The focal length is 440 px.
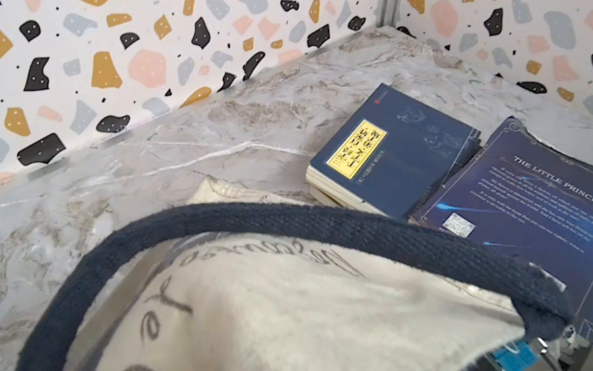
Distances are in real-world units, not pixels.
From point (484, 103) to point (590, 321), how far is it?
0.368 metres

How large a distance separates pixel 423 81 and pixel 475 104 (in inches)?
3.39

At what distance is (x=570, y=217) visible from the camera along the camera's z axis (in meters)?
0.434

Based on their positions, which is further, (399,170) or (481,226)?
(399,170)

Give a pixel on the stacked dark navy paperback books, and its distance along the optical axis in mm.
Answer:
(526,206), 438 mm

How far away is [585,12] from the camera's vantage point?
2.194 feet

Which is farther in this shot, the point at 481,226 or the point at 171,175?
the point at 171,175

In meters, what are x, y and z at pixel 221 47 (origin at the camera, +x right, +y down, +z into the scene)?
(-0.119, -0.199, 0.673)

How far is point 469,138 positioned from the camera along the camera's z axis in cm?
52.9

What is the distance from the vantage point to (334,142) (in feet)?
1.580

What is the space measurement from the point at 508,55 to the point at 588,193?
1.259 feet

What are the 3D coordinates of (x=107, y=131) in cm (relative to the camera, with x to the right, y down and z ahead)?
(-27.1, -7.1, 60.8)

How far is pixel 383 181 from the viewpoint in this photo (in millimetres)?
459

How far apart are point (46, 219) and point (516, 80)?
29.29 inches

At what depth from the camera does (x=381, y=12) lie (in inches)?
35.14

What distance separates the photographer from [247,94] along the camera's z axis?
0.670 m

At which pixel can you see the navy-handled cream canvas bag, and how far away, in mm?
(285, 331), 91 mm

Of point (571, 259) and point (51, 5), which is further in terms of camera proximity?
point (51, 5)

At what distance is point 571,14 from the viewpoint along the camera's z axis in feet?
2.234
